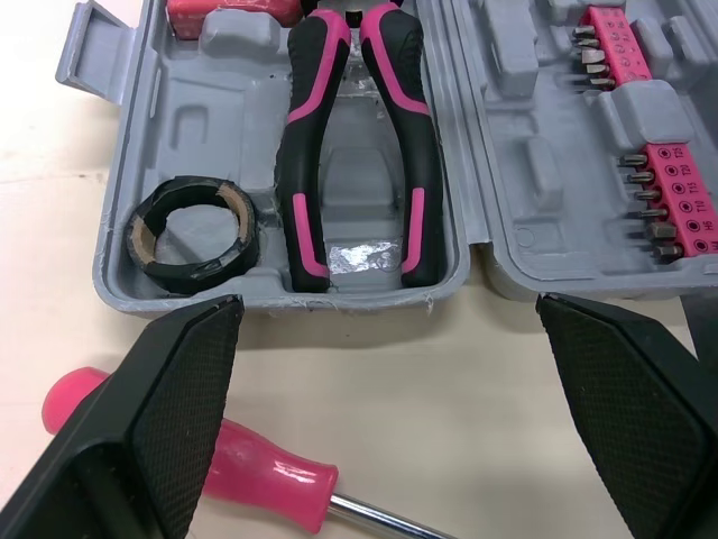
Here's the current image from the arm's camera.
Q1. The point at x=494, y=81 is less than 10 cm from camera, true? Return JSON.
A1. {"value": false}

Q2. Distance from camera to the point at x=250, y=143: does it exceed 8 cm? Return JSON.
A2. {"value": true}

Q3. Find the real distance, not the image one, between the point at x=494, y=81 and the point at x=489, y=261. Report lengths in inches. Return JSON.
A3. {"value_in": 3.3}

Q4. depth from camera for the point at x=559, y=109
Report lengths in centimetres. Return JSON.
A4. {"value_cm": 18.3}

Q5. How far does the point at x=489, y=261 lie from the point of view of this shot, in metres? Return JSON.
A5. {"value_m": 0.150}

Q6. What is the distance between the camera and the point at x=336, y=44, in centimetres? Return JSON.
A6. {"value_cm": 15.2}

